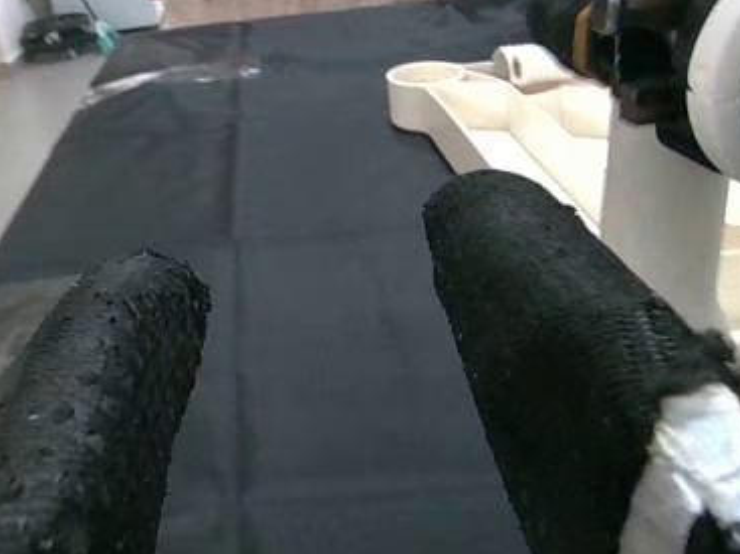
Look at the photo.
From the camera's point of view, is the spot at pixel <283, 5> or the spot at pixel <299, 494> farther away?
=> Of the spot at pixel <299, 494> and the spot at pixel <283, 5>, the one sitting further away is the spot at pixel <283, 5>.
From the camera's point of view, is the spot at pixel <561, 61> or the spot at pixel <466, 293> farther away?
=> Of the spot at pixel <466, 293> and the spot at pixel <561, 61>, the one sitting further away is the spot at pixel <561, 61>.
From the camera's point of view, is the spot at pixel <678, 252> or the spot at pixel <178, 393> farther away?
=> Of the spot at pixel <178, 393> and the spot at pixel <678, 252>, the one sitting further away is the spot at pixel <678, 252>.
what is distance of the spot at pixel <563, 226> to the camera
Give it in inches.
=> The spot at pixel <563, 226> has a depth from the camera of 3.3 inches.
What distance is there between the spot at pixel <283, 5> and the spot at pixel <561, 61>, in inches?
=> Taking depth into account, the spot at pixel <283, 5> and the spot at pixel <561, 61> are 37.4 inches apart.
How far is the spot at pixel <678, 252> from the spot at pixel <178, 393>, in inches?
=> Between the spot at pixel <678, 252> and the spot at pixel <178, 393>, the distance is 8.4 inches.
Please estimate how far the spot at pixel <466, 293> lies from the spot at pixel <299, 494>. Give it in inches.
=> The real-world distance between the spot at pixel <466, 293> and the spot at pixel <299, 494> is approximately 7.6 inches.
